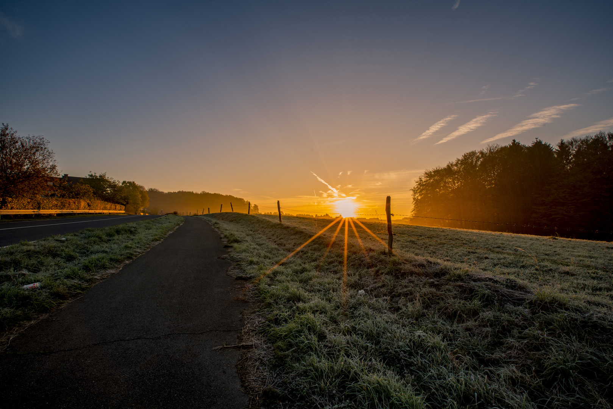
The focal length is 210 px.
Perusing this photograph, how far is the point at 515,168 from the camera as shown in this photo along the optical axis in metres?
30.1

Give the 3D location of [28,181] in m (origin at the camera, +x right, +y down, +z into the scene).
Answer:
(-26.30, -2.13, 19.38)

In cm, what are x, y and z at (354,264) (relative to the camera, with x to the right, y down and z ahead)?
(152, 187, 642)

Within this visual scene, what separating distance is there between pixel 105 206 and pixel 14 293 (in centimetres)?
3754

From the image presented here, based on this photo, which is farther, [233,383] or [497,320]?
[497,320]

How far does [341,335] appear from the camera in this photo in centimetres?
322

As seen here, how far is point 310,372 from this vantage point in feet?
8.38

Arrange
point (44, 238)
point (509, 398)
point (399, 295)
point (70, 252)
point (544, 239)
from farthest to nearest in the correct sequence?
1. point (544, 239)
2. point (44, 238)
3. point (70, 252)
4. point (399, 295)
5. point (509, 398)

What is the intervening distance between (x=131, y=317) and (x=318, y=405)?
11.6 ft

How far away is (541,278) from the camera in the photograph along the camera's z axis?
19.3 ft

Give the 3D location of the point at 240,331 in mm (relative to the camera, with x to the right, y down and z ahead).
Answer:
(-1112, 2150, 3459)

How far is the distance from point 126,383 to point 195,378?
711 millimetres

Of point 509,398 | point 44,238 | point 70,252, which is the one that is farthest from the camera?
point 44,238

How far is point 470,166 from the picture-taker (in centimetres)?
3747

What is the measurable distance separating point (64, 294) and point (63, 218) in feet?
63.1

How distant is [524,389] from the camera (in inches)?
90.1

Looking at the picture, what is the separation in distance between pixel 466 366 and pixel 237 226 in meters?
17.9

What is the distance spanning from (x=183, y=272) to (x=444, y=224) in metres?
50.7

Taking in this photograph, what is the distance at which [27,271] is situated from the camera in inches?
183

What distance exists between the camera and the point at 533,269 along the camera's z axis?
269 inches

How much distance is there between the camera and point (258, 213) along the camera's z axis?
3406 centimetres

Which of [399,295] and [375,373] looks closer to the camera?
[375,373]

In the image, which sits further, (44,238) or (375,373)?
(44,238)
